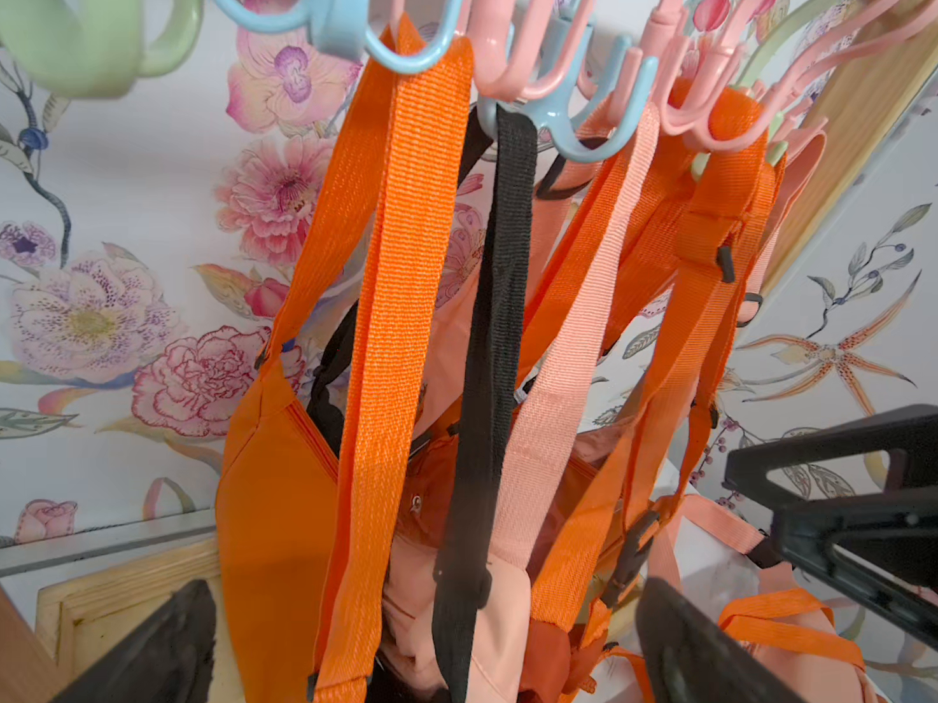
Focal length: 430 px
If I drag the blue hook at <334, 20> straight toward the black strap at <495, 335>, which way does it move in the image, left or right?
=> right
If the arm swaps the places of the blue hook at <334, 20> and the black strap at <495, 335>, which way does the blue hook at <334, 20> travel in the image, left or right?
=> right
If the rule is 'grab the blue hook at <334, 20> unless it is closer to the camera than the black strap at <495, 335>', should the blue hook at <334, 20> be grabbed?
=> no
